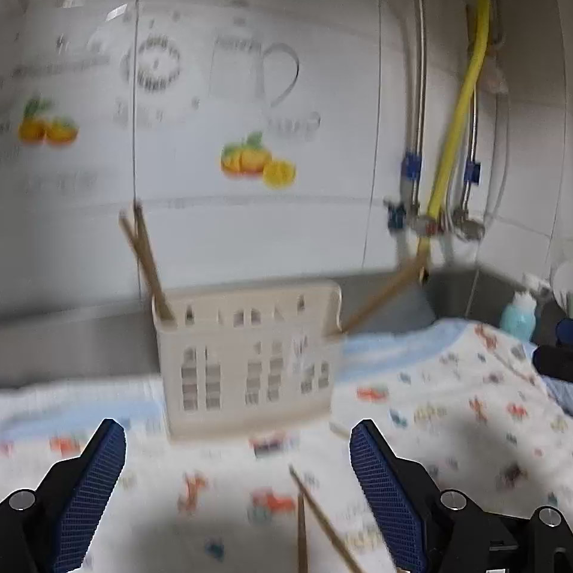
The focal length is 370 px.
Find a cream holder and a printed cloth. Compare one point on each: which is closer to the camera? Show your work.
Cream holder: at (246, 361), depth ≈ 34.1 cm
Printed cloth: at (210, 540), depth ≈ 27.4 cm
Depths: 27.4 < 34.1
Answer: printed cloth
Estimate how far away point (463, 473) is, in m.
0.33
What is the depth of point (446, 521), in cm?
6.5
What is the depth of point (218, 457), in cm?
36.2
